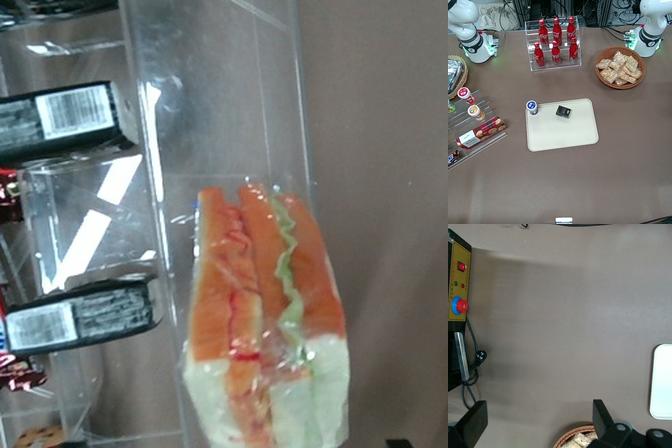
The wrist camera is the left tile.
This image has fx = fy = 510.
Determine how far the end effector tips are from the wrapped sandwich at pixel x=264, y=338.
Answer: 1.4 inches.
